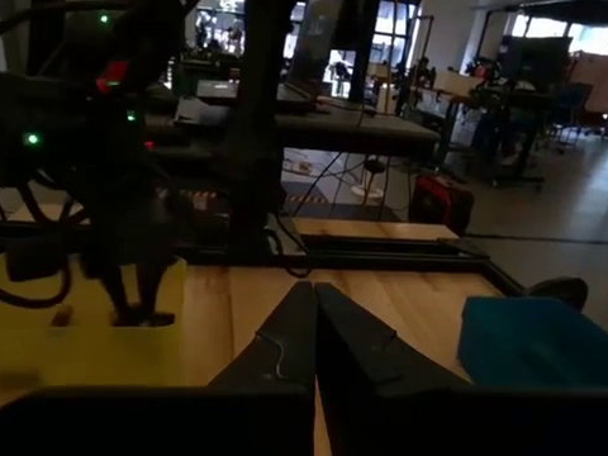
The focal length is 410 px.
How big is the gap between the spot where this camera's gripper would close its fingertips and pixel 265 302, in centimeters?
39.4

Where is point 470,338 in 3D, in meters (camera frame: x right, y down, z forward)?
(0.167, 0.112, 0.427)

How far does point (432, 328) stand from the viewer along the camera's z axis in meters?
0.495

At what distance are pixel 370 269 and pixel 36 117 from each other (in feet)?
1.516

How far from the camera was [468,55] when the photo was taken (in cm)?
523.4

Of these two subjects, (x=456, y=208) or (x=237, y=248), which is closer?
(x=237, y=248)

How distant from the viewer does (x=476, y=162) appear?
4.749 m

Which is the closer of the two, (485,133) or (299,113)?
(299,113)

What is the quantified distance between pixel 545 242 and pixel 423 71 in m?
2.798

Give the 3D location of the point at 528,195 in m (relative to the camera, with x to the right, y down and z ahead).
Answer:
(2.274, -0.327, 4.341)

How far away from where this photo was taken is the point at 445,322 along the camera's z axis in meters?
0.513

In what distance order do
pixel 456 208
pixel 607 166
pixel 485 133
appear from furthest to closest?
1. pixel 607 166
2. pixel 485 133
3. pixel 456 208

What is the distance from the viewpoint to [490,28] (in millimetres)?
5118

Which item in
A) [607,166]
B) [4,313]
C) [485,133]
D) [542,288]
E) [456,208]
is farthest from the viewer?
[607,166]

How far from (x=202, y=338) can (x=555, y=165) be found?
6.031 metres

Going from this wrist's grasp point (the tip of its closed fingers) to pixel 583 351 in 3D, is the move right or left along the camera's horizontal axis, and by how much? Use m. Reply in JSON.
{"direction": "right", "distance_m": 0.280}

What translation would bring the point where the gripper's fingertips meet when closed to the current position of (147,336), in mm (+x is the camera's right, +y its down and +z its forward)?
(-131, 71, 219)

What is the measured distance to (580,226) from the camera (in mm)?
3680

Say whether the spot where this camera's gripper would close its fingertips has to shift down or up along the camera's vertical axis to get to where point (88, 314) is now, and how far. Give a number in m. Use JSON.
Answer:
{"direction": "down", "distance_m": 0.058}

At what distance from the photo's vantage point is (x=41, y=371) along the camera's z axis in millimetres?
325

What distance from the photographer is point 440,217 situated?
2.782 meters

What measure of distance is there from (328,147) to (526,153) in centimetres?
435.4

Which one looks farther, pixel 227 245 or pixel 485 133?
pixel 485 133

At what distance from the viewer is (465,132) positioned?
505.5 centimetres

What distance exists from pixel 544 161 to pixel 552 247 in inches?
105.64

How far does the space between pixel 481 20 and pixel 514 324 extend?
5.650 meters

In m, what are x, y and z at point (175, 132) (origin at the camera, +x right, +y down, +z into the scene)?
(-0.279, -0.207, 0.868)
